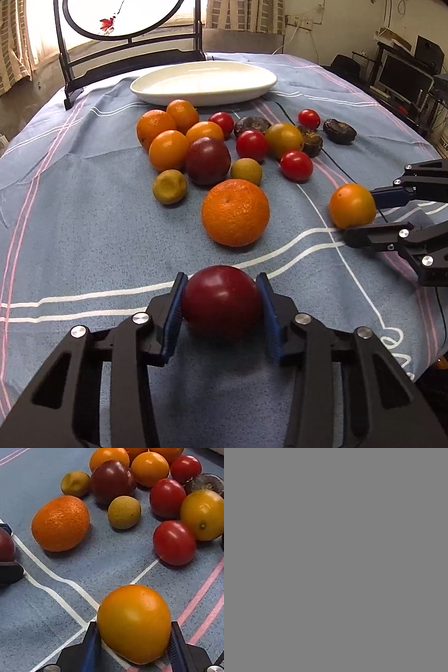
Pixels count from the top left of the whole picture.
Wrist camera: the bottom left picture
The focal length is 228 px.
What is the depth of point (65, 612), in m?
0.13
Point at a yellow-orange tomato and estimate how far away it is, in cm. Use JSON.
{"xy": [133, 622], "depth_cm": 10.0}
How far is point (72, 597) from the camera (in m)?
0.14
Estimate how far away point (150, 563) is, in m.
0.15
